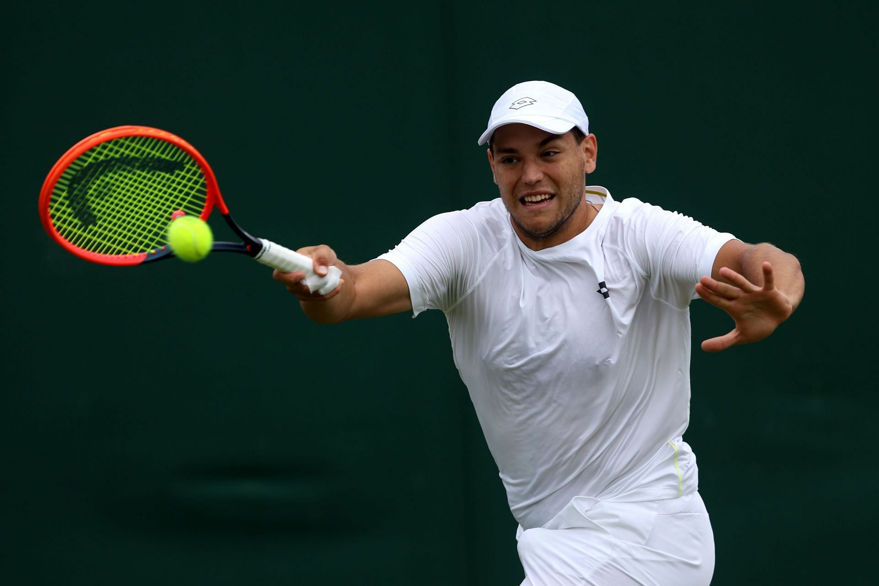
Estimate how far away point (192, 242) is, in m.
17.93
